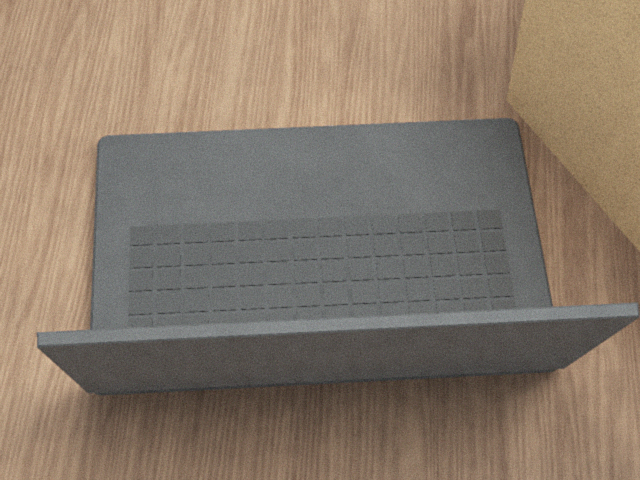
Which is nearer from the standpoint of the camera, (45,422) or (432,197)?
(45,422)

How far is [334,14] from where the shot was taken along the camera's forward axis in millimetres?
1091

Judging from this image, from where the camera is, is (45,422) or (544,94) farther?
(544,94)

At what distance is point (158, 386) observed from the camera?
0.871 meters

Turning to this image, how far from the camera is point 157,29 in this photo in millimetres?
1080

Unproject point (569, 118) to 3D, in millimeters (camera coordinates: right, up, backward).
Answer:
(179, 87, -968)

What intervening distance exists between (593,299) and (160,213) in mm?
311

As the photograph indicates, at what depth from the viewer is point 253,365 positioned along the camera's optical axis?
0.803m

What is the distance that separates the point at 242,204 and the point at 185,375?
17.8 centimetres

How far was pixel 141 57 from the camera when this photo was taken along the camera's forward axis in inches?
41.85

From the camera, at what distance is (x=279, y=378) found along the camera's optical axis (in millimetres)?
866

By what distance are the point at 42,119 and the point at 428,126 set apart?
293 millimetres

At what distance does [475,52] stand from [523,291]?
0.232m

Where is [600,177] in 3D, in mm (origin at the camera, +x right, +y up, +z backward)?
(201, 45, -966)

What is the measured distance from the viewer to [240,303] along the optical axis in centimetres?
92.0

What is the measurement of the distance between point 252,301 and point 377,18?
293mm

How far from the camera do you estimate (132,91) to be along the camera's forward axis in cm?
104.3

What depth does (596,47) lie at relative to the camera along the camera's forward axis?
0.897 m

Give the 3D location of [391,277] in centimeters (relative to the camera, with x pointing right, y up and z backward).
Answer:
(4.9, -2.6, -93.2)

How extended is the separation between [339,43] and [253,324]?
0.424m

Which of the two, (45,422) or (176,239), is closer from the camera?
(45,422)
